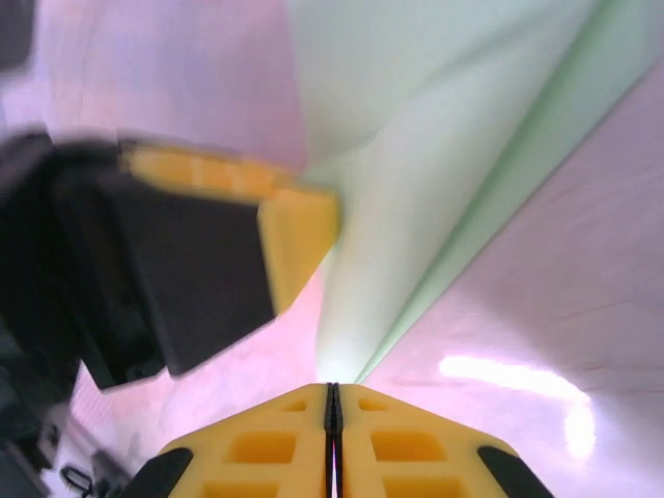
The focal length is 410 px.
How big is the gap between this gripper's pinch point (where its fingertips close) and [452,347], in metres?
0.044

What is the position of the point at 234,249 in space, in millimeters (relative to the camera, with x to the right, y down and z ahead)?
(-24, 0, 105)

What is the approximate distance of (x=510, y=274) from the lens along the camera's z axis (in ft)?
0.339

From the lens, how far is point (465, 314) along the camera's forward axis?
0.374 ft

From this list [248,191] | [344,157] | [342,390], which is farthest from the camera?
[344,157]

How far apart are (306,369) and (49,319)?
0.330 ft

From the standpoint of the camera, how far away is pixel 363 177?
0.131 m

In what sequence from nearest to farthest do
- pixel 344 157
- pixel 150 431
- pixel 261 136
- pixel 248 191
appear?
pixel 248 191 < pixel 344 157 < pixel 261 136 < pixel 150 431

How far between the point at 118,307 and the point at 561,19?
12.6cm

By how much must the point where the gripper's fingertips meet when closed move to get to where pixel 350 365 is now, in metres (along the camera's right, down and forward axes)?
(0.007, 0.007, 0.056)

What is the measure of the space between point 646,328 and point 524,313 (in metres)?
0.025

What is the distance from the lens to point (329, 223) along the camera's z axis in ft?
0.428

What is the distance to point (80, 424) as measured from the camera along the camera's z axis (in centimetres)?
47.8

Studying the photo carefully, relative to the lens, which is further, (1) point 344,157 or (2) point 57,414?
(1) point 344,157

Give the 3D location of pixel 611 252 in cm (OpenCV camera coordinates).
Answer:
(6.2, 0.0, 8.8)

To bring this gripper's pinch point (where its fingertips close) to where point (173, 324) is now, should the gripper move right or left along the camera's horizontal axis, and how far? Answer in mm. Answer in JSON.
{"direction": "left", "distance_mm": 42}

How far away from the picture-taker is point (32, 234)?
8.7cm

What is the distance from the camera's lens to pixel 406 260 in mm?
125

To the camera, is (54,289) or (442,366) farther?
(442,366)

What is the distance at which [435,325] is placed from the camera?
0.398ft

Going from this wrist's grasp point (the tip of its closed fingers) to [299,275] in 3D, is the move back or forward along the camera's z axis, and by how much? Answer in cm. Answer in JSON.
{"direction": "forward", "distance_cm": 2.8}

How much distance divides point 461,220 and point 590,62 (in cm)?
4.5

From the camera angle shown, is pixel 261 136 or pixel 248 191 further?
pixel 261 136

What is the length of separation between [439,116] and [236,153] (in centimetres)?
9.7

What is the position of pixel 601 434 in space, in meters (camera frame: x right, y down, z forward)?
(0.064, 0.043, 0.095)

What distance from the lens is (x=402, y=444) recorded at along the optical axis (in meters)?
0.070

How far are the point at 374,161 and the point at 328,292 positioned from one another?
51 millimetres
